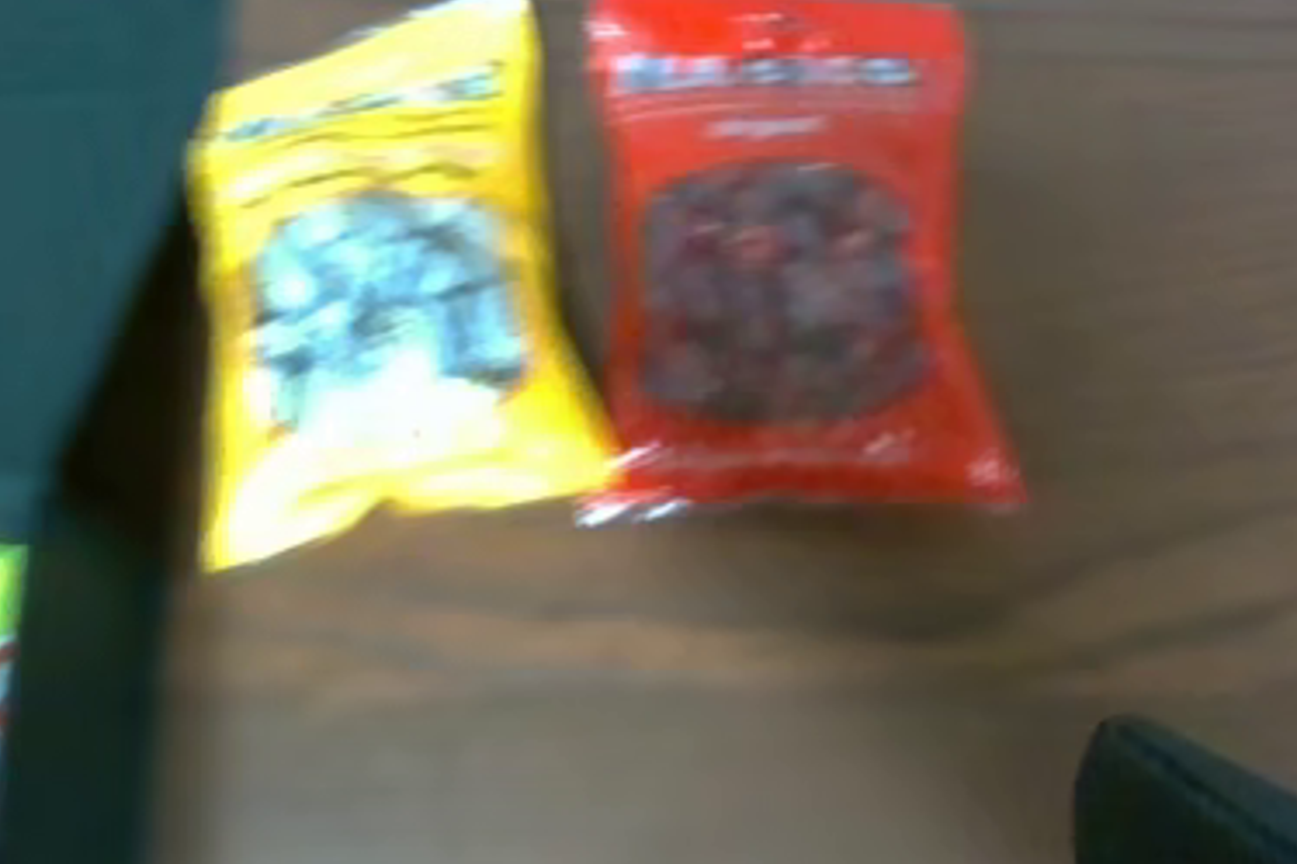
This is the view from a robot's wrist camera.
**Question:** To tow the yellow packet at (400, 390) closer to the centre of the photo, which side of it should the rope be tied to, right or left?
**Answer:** right

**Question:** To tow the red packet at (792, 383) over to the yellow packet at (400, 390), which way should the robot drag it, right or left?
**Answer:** left

